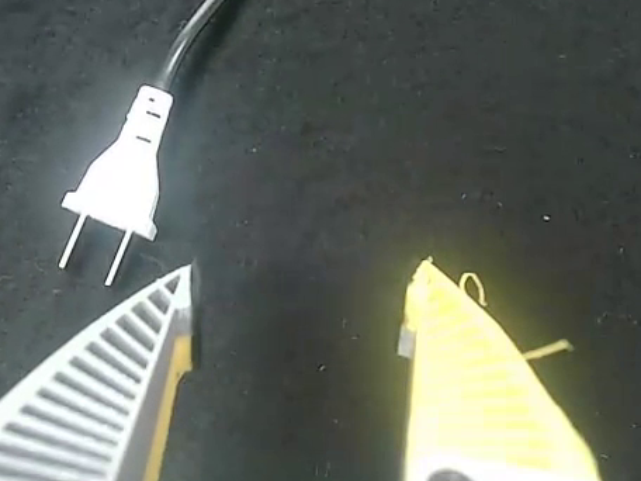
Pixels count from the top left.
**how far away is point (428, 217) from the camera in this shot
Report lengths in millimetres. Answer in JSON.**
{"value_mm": 188}

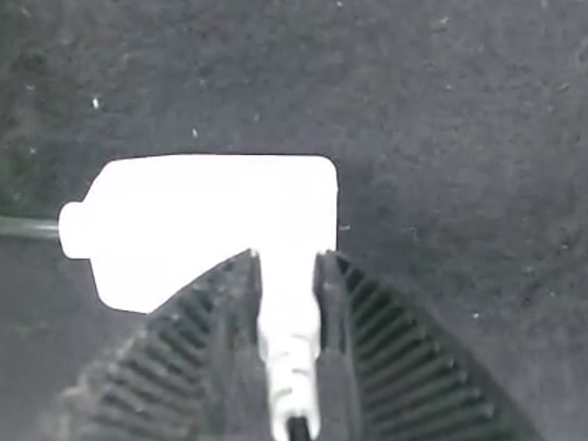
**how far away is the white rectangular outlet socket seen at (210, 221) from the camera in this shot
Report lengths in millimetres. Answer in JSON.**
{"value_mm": 138}

